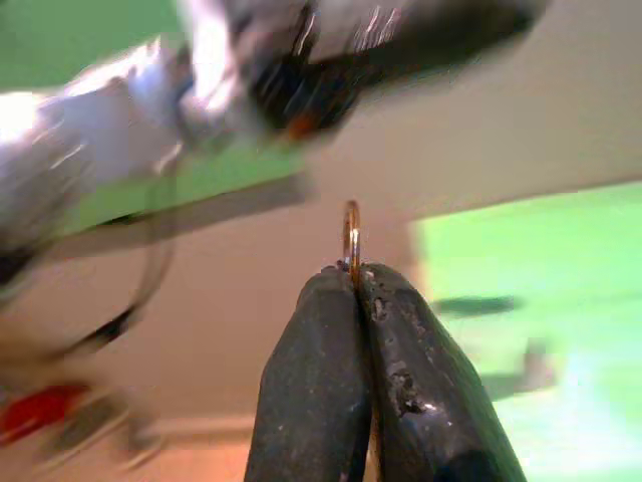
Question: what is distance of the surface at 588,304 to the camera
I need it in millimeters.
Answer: 368 mm

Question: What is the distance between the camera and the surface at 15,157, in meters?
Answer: 0.19 m

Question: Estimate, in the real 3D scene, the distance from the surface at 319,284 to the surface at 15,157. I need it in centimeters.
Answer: 19 cm

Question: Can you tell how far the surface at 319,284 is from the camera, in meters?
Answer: 0.08 m

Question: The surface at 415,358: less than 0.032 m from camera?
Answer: no

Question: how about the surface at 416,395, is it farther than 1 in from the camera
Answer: yes

